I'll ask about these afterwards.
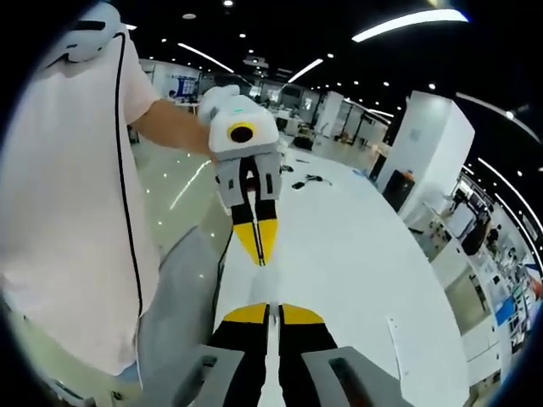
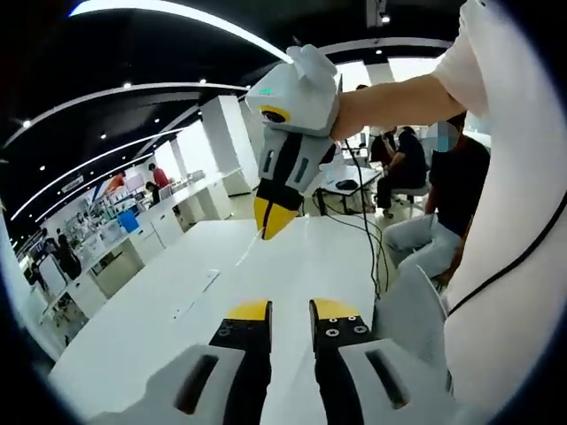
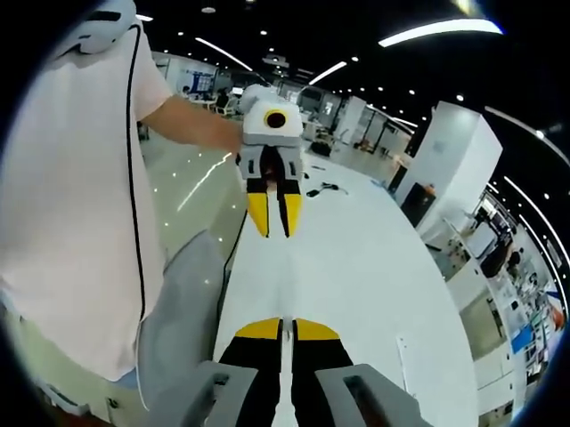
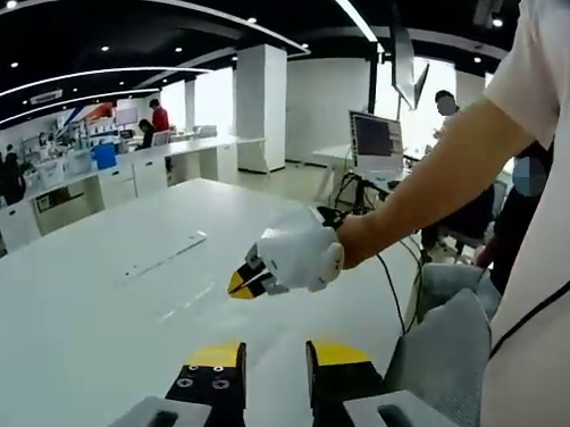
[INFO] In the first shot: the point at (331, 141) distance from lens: 241 inches
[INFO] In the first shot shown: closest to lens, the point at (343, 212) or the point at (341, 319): the point at (341, 319)
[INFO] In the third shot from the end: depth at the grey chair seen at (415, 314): 10 inches
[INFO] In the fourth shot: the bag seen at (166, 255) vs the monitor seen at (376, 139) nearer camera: the bag
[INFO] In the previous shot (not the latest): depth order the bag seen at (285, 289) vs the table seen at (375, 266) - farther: the table
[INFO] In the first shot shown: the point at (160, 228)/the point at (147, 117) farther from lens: the point at (160, 228)
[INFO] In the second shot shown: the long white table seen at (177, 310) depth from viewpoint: 21 inches
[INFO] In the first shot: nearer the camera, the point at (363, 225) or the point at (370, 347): the point at (370, 347)
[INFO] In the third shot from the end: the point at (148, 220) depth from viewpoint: 83 inches
